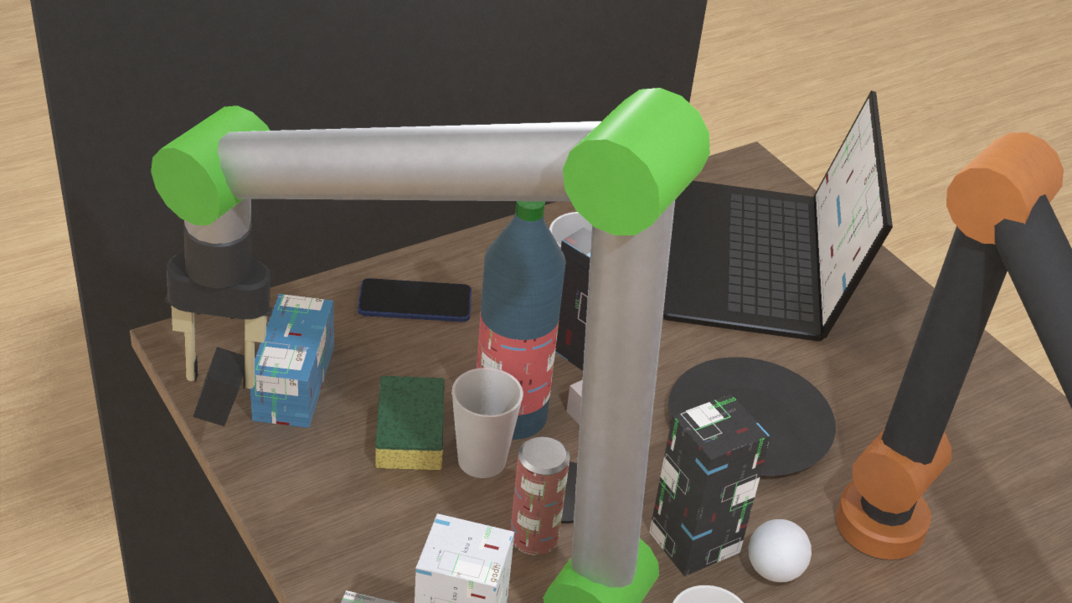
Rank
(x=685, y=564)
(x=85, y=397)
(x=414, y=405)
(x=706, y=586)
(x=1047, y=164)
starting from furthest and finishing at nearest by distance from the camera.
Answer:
(x=85, y=397)
(x=414, y=405)
(x=685, y=564)
(x=706, y=586)
(x=1047, y=164)

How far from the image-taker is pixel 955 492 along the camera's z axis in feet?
5.41

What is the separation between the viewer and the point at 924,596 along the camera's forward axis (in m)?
1.53

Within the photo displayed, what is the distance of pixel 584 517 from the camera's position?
1.29 metres

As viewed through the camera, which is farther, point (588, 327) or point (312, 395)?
point (312, 395)

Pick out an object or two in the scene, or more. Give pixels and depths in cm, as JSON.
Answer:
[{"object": "phone", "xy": [414, 300], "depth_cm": 182.1}, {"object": "block", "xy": [220, 387], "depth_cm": 149.8}]

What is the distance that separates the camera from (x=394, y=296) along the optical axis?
1.82 m

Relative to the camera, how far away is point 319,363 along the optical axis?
1.66 metres

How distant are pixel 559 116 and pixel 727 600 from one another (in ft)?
3.20

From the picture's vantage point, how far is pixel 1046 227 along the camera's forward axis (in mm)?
1250

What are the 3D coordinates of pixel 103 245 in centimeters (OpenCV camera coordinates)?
(-56.9, -7.3, 187.8)

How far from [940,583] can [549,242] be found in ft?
1.84

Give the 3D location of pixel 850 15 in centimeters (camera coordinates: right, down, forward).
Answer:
(98.6, -89.7, 447.5)

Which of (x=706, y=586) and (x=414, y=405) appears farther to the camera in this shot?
(x=414, y=405)

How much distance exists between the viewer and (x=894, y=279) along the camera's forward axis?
1.95m

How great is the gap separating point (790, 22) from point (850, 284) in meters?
2.80

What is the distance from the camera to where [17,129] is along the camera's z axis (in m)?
3.65

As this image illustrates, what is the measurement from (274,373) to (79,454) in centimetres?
137.6
